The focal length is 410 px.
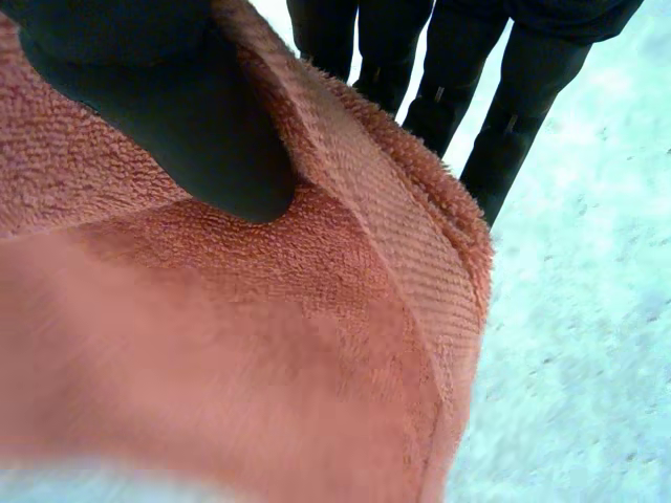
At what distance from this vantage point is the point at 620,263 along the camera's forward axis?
0.543 m

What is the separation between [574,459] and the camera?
47.1cm

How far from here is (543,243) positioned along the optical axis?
1.808 ft

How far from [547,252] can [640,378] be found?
184 millimetres

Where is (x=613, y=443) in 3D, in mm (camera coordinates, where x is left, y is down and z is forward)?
(-328, 228, 476)

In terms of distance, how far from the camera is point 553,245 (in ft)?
1.804

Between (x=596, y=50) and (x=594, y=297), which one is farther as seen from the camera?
(x=596, y=50)

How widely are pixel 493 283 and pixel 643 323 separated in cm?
19.4

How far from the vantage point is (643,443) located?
0.476 metres

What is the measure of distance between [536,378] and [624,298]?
16.3 cm

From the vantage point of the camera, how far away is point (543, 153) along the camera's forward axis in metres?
0.593

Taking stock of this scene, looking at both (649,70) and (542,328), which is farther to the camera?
(649,70)

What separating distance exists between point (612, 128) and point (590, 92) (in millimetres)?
67

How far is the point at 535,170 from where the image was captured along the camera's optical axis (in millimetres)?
585

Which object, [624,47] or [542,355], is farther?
[624,47]

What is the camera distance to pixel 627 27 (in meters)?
0.665

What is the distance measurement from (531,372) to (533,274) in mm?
125

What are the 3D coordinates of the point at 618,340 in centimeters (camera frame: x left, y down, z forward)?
(-35.8, 11.5, 51.2)

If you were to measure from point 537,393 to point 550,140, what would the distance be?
0.356 meters

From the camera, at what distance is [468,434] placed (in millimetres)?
480

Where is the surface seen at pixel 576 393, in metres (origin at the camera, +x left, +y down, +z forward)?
(-0.294, 0.175, 0.493)
